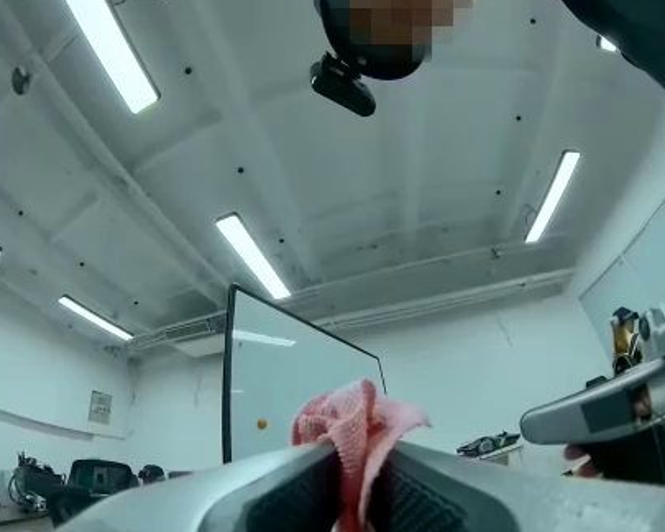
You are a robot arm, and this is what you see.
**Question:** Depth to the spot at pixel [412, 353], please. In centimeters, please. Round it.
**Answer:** Around 320 centimeters

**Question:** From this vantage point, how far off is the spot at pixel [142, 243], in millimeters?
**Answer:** Around 2687 millimeters

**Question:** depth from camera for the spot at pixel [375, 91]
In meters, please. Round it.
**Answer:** Around 2.07 meters

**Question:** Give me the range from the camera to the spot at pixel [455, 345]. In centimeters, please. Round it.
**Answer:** Around 313 centimeters

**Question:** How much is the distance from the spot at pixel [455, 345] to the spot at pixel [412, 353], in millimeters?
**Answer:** Around 637 millimeters

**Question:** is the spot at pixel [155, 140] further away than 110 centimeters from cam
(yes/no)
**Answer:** Yes

